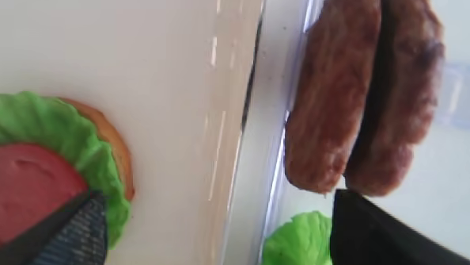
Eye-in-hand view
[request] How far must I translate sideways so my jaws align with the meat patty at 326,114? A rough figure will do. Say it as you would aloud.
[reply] right: thirty-nine millimetres
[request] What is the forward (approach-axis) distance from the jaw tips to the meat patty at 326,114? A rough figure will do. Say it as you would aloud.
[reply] twenty-six millimetres
